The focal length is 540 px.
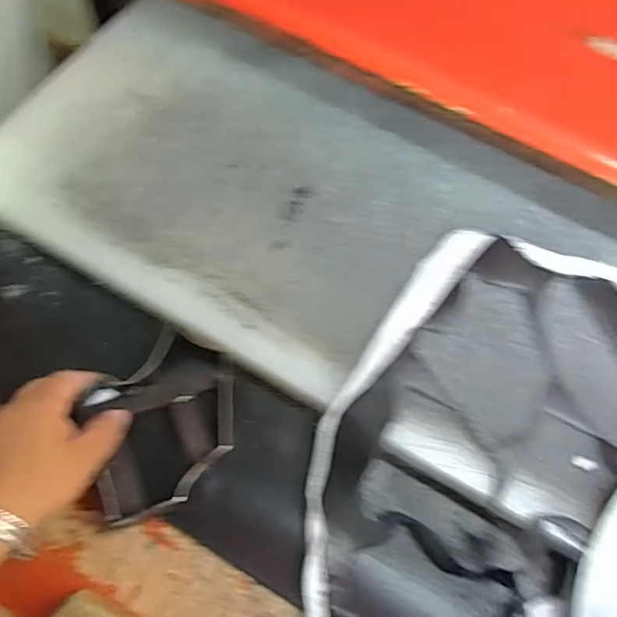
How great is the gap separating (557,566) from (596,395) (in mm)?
142

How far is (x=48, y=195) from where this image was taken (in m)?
0.481

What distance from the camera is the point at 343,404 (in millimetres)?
433

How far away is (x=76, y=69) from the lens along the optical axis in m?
0.545

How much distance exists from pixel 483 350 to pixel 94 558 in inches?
13.68

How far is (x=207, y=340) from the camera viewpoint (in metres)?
0.452

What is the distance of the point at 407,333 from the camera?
1.513ft

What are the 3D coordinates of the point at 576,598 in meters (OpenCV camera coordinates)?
(0.200, 0.217, 0.401)

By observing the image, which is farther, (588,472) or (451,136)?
(451,136)

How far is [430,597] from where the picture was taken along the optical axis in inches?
16.59

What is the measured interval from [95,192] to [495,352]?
383mm

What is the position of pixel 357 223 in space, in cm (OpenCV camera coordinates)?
(4.6, -8.0, 50.4)

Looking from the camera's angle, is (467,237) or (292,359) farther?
(467,237)

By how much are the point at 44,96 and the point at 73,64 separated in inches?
1.98

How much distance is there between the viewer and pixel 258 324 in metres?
0.459

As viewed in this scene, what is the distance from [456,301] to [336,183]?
15.8 centimetres

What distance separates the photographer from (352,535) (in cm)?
42.3

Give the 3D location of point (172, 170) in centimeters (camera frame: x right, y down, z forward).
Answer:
(-12.9, -13.2, 51.1)

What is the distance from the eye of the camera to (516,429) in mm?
440

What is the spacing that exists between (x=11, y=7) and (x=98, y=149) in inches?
6.11
